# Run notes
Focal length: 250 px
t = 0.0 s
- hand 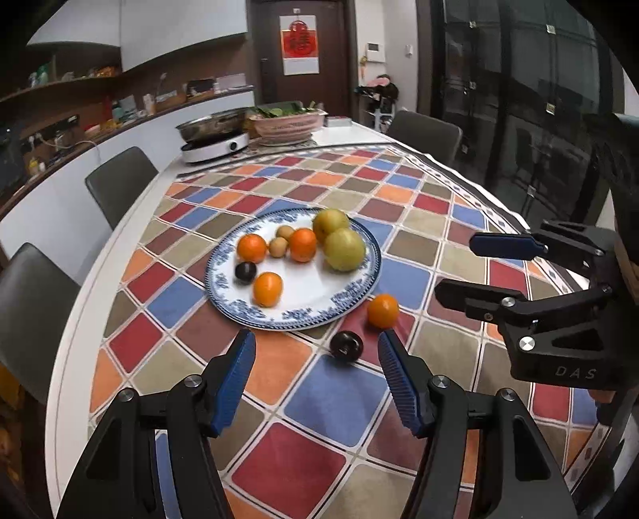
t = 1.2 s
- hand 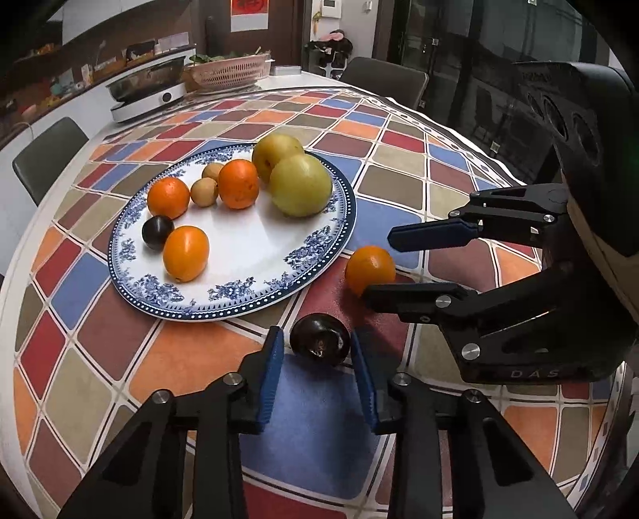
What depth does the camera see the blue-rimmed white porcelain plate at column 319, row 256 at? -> 15.5 centimetres
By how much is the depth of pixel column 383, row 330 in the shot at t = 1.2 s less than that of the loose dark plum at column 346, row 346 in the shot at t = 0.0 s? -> 5.6 centimetres
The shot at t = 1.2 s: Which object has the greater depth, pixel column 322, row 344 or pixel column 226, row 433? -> pixel column 322, row 344
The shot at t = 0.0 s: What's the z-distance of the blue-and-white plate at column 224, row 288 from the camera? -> 27.0 centimetres
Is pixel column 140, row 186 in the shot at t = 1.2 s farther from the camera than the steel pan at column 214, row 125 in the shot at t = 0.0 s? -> nope
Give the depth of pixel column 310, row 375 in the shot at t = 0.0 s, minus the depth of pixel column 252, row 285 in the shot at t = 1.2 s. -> 6.0 centimetres
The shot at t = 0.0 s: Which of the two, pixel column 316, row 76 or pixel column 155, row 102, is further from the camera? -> pixel column 316, row 76
